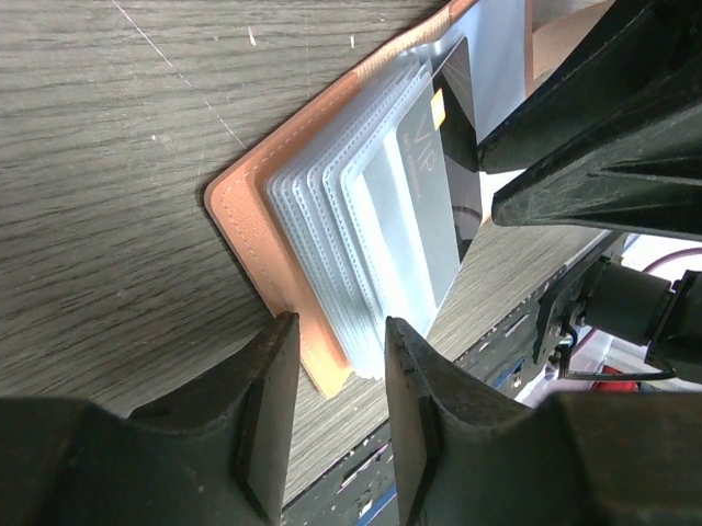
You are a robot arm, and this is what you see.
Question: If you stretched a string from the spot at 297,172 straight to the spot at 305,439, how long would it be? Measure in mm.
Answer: 116

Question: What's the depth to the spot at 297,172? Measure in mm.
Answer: 118

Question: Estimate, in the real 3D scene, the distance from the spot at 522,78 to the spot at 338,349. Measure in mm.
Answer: 137

